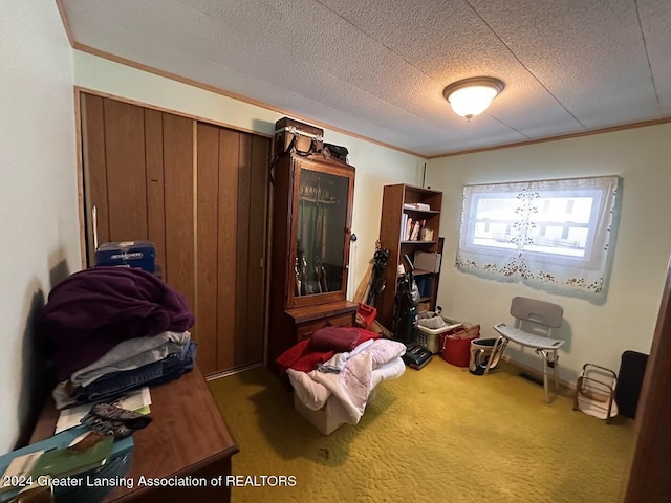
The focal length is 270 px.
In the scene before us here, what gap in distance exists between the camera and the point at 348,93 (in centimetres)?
198

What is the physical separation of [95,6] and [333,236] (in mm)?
1957

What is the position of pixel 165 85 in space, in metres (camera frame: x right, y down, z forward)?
(-1.15, -1.12, 1.85)

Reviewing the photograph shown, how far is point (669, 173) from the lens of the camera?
2.05 metres

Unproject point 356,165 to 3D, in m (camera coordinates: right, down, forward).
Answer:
(0.23, -0.93, 2.94)

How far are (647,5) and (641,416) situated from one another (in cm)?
162

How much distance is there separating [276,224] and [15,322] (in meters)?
1.72

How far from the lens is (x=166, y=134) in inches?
74.4

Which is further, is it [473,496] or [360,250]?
[360,250]

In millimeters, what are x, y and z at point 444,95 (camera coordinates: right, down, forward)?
(762, -1094, 1925)

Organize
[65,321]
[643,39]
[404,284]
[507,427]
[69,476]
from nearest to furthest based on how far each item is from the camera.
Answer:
[69,476] → [65,321] → [643,39] → [507,427] → [404,284]

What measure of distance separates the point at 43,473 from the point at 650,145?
3635 mm

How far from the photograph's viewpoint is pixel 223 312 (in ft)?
7.61

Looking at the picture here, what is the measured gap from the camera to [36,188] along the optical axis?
0.88 meters

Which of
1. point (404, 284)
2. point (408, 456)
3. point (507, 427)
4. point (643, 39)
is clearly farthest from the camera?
point (404, 284)

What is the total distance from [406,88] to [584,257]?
213cm

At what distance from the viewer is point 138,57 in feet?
5.43

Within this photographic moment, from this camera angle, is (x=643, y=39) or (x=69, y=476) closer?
(x=69, y=476)

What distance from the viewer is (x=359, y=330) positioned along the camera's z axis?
6.90ft

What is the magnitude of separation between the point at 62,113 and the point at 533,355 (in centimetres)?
396

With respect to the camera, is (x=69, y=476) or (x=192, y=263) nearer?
(x=69, y=476)

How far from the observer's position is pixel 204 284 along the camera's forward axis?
2.20m

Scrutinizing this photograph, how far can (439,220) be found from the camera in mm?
3455
